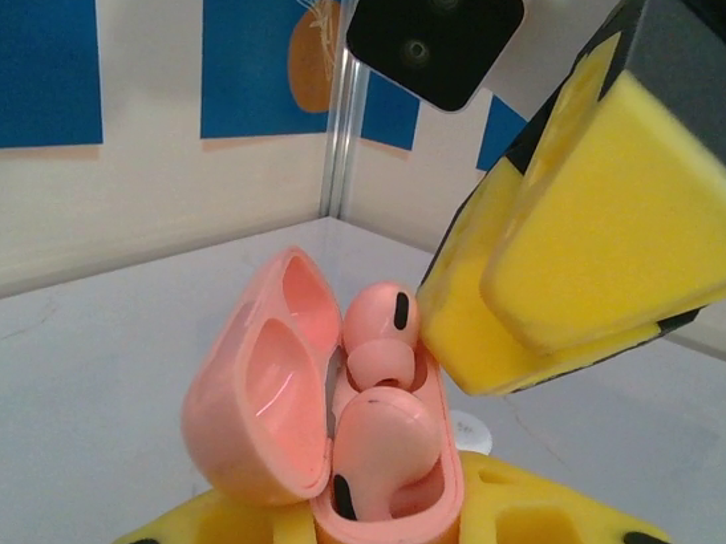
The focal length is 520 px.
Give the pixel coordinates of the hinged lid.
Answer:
(255, 393)

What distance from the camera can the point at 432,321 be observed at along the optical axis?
99mm

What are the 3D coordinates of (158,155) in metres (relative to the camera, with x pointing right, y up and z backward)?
(-0.235, 0.133, -0.612)

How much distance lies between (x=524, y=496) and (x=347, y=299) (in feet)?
1.714

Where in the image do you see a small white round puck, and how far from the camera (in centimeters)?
(471,434), 37.0 centimeters

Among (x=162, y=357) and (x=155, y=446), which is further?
(x=162, y=357)

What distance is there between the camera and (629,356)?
555mm

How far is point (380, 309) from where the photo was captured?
9.7 cm

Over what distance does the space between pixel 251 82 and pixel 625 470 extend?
2.002 ft

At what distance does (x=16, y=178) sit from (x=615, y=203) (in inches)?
22.09

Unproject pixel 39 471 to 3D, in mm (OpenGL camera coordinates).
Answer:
(-193, -119, -313)

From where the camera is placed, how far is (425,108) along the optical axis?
0.787m

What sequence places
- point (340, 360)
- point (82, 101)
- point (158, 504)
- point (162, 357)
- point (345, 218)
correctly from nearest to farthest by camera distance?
point (340, 360) → point (158, 504) → point (162, 357) → point (82, 101) → point (345, 218)

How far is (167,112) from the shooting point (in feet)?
1.986

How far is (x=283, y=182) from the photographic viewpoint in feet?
2.635

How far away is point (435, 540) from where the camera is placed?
64mm

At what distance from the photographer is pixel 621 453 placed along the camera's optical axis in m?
0.401

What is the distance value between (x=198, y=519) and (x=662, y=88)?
0.088 meters

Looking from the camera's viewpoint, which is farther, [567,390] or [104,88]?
[104,88]
